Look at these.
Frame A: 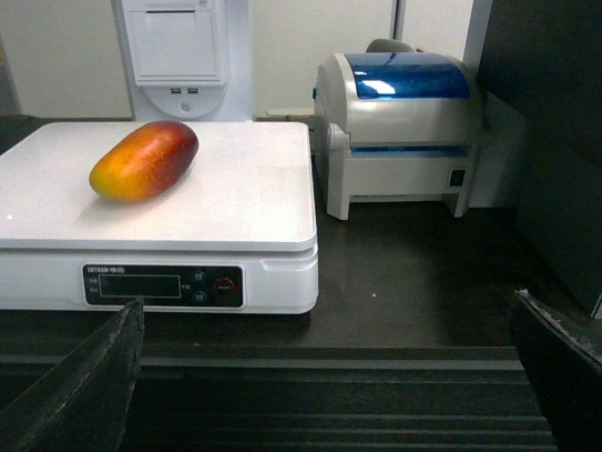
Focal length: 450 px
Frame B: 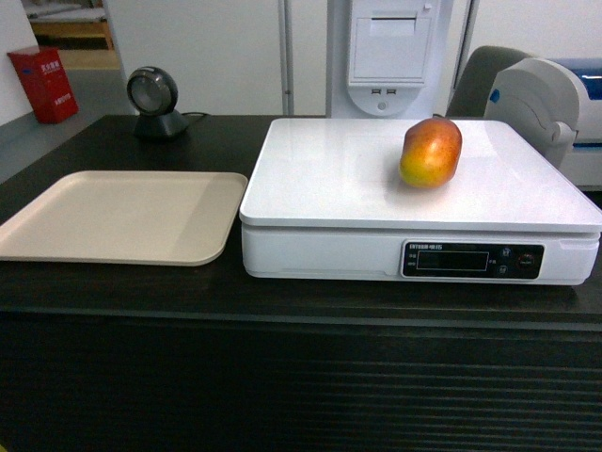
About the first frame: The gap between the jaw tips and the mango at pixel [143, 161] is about 32.2 centimetres.
